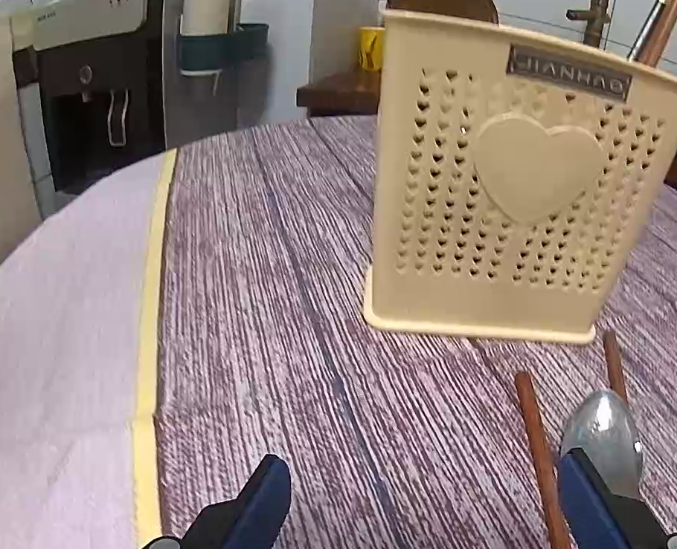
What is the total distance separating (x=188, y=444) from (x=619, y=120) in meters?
0.221

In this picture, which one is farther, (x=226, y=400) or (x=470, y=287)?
(x=470, y=287)

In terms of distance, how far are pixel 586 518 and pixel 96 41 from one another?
83.7 cm

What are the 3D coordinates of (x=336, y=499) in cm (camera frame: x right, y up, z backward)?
(-0.3, -8.2, -15.3)

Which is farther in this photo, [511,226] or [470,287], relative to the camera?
[470,287]

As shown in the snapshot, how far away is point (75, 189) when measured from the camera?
82.1 cm

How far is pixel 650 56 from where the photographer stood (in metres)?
0.176

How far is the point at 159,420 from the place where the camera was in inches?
7.13

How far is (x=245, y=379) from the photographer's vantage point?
0.204 m

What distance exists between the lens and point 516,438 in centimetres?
17.4

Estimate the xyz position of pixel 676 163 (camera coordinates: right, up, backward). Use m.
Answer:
(0.551, 0.211, -0.600)

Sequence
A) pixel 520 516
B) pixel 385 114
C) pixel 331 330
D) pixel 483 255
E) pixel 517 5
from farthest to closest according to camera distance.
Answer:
pixel 517 5 → pixel 331 330 → pixel 483 255 → pixel 385 114 → pixel 520 516

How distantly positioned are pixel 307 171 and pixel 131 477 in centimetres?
30.8

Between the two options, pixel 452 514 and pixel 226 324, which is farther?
pixel 226 324

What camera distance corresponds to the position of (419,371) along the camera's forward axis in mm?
207

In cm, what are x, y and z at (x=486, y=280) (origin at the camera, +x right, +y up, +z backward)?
(7.1, -0.2, -21.2)

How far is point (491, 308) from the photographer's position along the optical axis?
0.723ft

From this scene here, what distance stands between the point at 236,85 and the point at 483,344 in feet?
2.758

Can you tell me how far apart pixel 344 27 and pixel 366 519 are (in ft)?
3.211

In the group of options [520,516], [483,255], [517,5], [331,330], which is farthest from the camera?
[517,5]

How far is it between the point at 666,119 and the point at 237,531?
20.8 cm

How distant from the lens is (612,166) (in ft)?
0.543

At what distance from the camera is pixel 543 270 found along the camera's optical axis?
203 millimetres
